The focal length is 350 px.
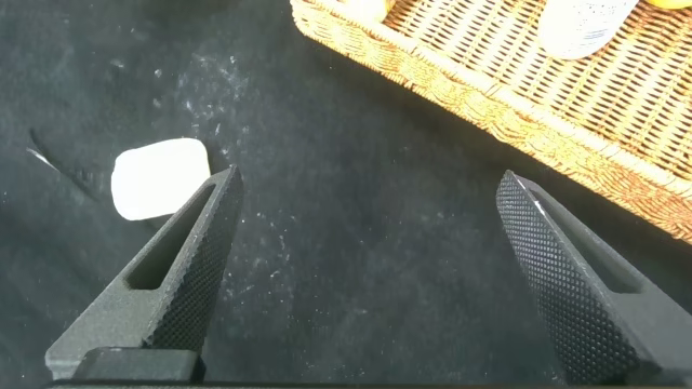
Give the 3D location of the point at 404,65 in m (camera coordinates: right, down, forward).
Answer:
(0.046, -0.099, 0.260)

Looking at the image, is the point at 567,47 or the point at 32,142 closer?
the point at 567,47

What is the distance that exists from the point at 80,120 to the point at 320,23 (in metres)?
0.255

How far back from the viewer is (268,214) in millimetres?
302

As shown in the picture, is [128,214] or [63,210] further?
[63,210]

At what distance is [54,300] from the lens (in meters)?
0.322

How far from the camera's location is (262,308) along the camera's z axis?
0.294 m

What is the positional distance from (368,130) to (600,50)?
19.0cm

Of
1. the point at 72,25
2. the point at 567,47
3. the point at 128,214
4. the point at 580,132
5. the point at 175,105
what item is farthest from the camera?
the point at 72,25

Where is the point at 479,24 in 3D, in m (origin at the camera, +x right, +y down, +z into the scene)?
(0.112, -0.143, 0.287)

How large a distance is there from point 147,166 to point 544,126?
12.12 inches

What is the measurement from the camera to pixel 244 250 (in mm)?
302

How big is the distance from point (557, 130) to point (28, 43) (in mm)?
493

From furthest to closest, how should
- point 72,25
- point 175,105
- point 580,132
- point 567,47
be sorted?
1. point 72,25
2. point 175,105
3. point 567,47
4. point 580,132

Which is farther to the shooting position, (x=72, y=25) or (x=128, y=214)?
(x=72, y=25)

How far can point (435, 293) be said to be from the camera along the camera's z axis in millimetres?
274

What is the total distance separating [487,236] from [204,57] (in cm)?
29.6

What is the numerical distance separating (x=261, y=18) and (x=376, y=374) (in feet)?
1.066

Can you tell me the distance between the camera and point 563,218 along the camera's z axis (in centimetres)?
9.4

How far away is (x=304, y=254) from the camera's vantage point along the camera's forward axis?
294 millimetres

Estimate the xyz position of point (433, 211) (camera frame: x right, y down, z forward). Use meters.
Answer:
(0.072, 0.010, 0.281)

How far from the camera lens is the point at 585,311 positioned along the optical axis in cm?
7.6

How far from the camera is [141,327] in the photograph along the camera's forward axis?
69 mm
